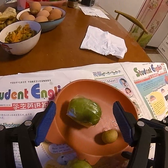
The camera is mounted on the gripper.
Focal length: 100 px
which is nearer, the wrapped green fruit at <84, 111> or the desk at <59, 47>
Should be the wrapped green fruit.
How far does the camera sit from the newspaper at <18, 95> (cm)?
16 cm.
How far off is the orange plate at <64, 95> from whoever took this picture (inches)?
I'd estimate 7 in.
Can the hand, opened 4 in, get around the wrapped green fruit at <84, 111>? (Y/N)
Y
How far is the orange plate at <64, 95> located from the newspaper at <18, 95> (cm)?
Around 9 cm.
